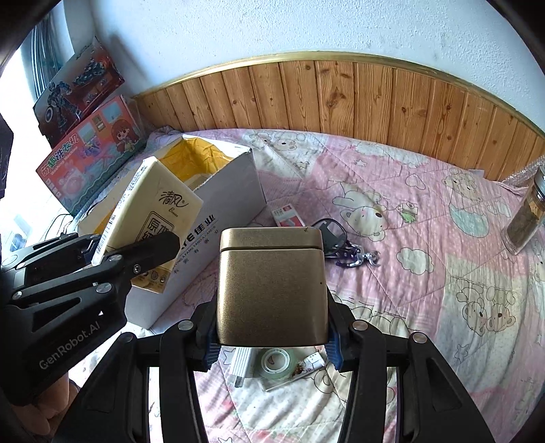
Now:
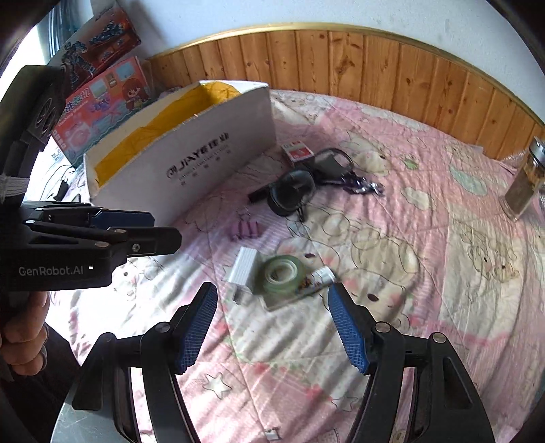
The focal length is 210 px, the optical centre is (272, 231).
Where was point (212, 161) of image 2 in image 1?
[201, 244]
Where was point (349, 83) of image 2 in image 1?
[341, 117]
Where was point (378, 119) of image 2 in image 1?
[373, 157]
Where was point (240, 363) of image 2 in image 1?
[246, 430]
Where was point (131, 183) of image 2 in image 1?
hidden
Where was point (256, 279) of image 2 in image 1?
[254, 368]
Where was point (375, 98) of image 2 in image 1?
[369, 132]
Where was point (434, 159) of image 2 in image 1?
[434, 202]
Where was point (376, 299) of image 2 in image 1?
hidden
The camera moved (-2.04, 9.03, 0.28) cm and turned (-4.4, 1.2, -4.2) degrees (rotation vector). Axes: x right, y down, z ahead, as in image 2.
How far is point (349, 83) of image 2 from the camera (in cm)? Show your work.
Same point in image 1: (341, 117)
Lens distortion: too large to triangulate
Depth by eye: about 43.5 cm
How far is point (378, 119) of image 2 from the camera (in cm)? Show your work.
Same point in image 1: (373, 157)
Lens distortion: too large to triangulate
Depth by eye: about 40.6 cm
